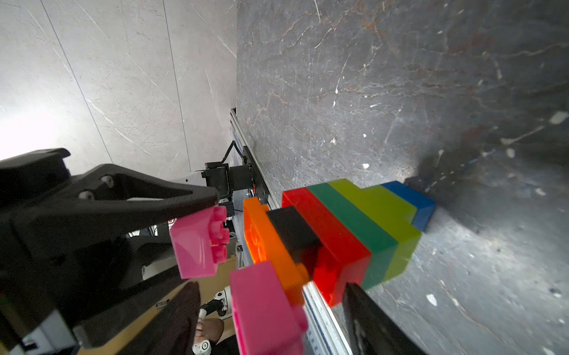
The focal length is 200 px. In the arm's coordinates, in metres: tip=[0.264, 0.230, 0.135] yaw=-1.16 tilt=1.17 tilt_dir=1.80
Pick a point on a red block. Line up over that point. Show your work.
Red block: pixel (342, 259)
Going straight down, the gripper lands at: (329, 272)
Gap right in the picture ≈ 0.004 m
Gap up in the picture ≈ 0.010 m
Picture right, in the arm's axes = (cos(yaw), sin(yaw)) = (cos(-1.16), sin(-1.16)) = (0.399, -0.917)
Picture up, in the arm's axes = (-sin(yaw), cos(yaw)) = (0.917, 0.399)
Move = gap right × picture right + gap up × picture up = 0.004 × (0.399, -0.917) + 0.010 × (0.917, 0.399) = (0.011, 0.000) m
Goal = tip + move = (0.264, 0.230) + (0.011, 0.000) = (0.275, 0.230) m
Length of the move = √(0.011² + 0.000²) = 0.011 m
Already lined up (within 0.02 m)? 0.011 < 0.02, so yes
